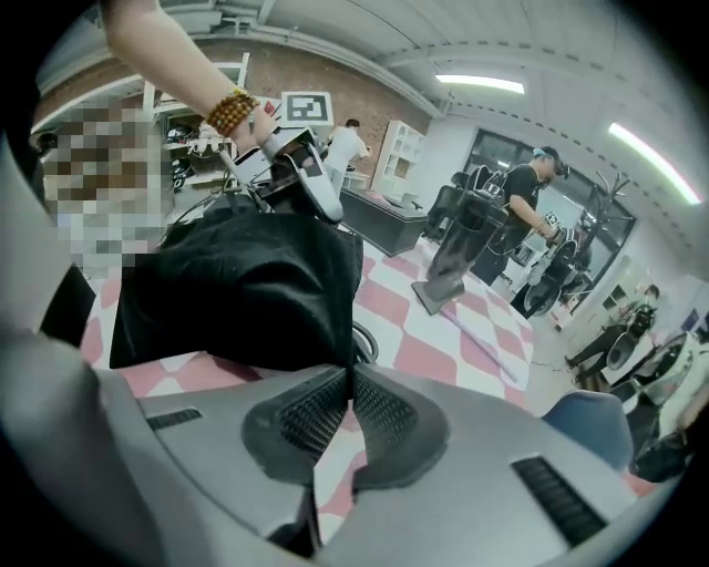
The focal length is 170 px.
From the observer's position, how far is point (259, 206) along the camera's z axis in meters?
1.38

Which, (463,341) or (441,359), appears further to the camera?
(463,341)

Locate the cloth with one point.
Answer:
(243, 287)

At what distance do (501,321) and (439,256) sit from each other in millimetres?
202

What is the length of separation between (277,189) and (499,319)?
0.48 m

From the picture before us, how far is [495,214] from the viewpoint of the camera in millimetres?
201

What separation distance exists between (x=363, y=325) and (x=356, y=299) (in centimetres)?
4.5

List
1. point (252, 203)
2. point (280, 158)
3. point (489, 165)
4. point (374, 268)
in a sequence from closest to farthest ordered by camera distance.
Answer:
point (280, 158) < point (374, 268) < point (252, 203) < point (489, 165)

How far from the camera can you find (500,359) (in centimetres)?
21.0

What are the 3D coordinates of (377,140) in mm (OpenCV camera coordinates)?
(485, -2826, 2741)

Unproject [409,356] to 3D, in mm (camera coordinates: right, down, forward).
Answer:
(70, 92, 192)

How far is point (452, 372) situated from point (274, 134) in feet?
1.20

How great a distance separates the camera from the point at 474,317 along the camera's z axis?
0.28m

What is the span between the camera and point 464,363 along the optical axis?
0.643 feet

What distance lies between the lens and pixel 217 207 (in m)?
1.14

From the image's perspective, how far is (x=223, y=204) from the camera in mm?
1156

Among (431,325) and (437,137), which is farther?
(437,137)

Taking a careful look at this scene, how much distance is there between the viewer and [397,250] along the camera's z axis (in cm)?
36.7
